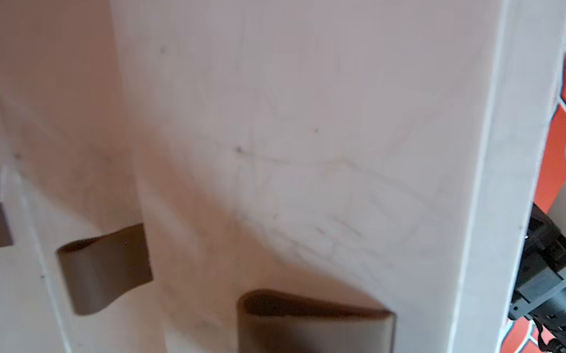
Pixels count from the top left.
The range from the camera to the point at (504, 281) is 84 millimeters.
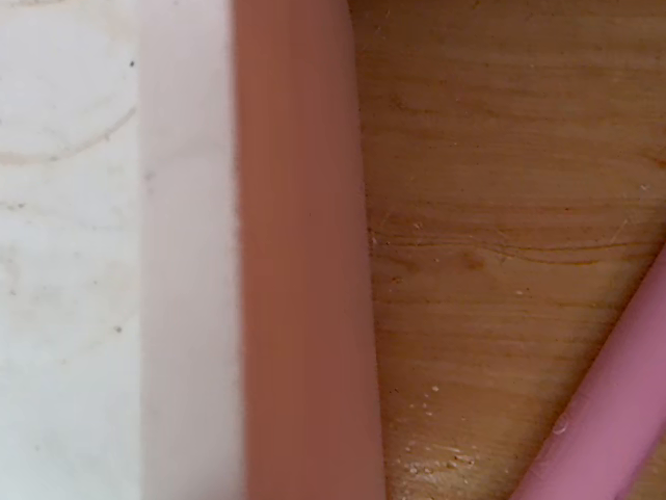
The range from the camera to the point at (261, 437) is 89 millimeters.
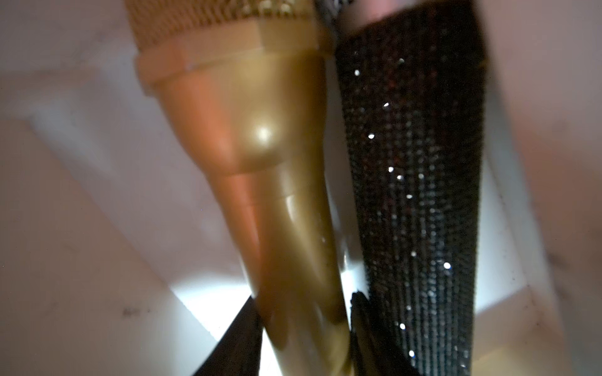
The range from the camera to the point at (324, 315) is 69 millimeters.
